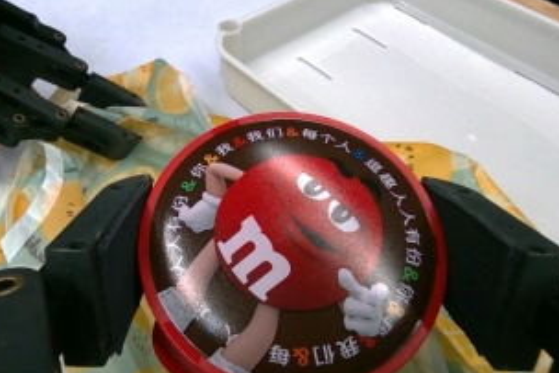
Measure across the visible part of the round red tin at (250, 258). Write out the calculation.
Physical span ≈ 6.4 cm
Endpoints: (140, 258), (442, 258)
Apparent span = 442 − 140 = 302 px
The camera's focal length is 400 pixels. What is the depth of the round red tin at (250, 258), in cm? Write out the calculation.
Depth = focal length × physical span / apparent span = 400 × 6.4 / 302 = 8.5 cm
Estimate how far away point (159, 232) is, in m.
0.086
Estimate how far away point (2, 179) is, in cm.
24.5
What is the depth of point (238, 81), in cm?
26.1
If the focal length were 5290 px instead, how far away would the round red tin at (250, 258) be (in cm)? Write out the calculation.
Depth = focal length × physical span / apparent span = 5290 × 6.4 / 302 = 112.1 cm
